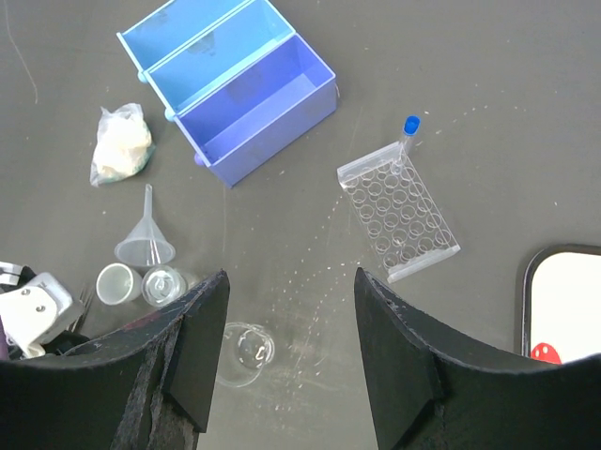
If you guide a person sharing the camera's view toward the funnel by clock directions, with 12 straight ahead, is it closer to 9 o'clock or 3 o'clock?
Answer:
9 o'clock
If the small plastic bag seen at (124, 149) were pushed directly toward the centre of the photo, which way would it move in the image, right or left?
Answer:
right
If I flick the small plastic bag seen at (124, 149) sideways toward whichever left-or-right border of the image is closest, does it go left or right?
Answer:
left
